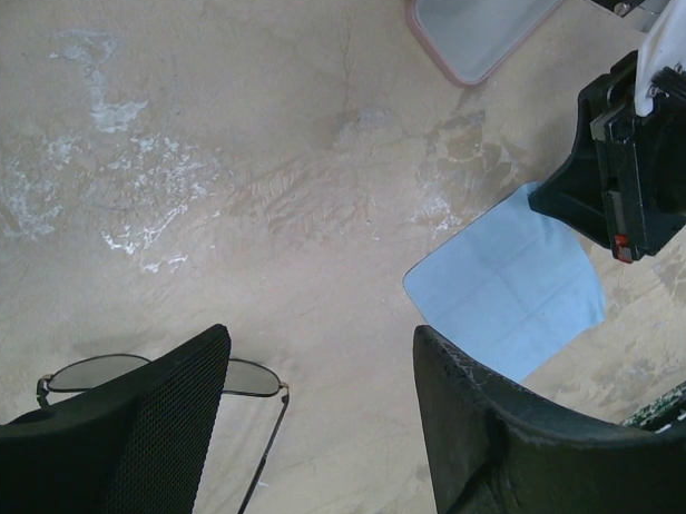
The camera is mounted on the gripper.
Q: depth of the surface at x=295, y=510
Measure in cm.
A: The camera is 34.2 centimeters from the surface at x=295, y=510.
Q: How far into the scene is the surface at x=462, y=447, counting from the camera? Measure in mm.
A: The camera is 92 millimeters from the surface at x=462, y=447.
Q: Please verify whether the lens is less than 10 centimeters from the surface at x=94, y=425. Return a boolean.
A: True
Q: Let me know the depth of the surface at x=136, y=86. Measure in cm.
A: It's 26.0 centimeters away.
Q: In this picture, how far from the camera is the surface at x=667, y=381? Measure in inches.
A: It's about 15.5 inches away.
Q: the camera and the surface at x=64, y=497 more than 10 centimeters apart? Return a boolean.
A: False
